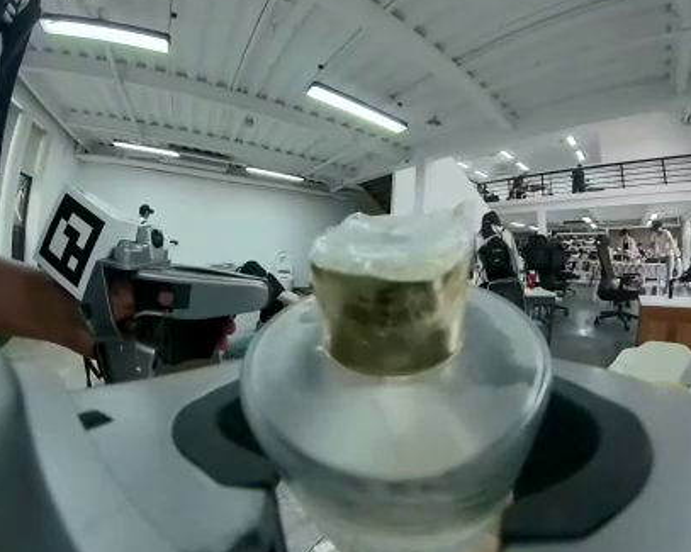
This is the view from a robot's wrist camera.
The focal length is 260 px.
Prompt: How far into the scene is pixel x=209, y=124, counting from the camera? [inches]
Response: About 139.1 in

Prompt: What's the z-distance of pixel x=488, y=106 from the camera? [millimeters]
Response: About 2010 mm

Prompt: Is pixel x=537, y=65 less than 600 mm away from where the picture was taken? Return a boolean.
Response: False

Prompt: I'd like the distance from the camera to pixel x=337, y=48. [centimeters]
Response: About 173.9 cm

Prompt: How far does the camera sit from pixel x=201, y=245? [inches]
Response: About 212.0 in

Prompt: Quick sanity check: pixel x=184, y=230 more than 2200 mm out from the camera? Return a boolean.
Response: True

